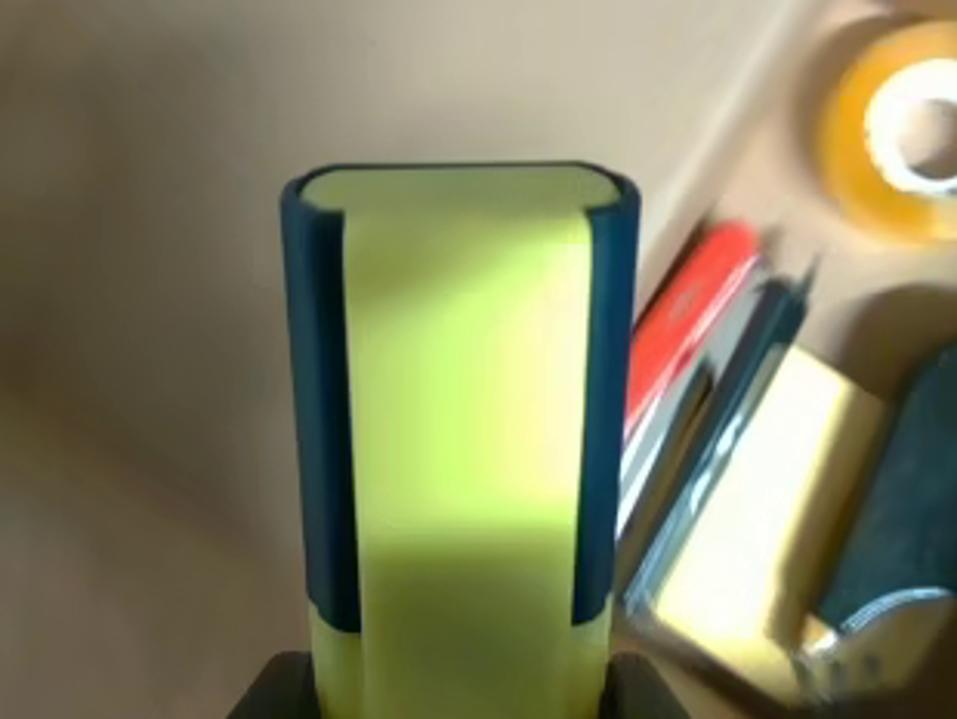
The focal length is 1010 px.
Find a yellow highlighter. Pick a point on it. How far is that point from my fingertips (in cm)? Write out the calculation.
Where the fingertips would meet: pixel (442, 711), depth ≈ 9.5 cm
Yellow highlighter: pixel (461, 263), depth ≈ 6.5 cm
Forward = object depth - fingertip depth = 6.5 - 9.5 = -3.0 cm
Right of the fingertips ≈ 0.2 cm
Down from the fingertips ≈ -4.0 cm
Total distance = sqrt(forward^2 + right^2 + down^2) = sqrt((-3.0)^2 + 0.2^2 + (-4.0)^2) = 5.0 cm
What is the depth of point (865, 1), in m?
0.269
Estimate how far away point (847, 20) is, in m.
0.271
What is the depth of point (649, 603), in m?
0.262
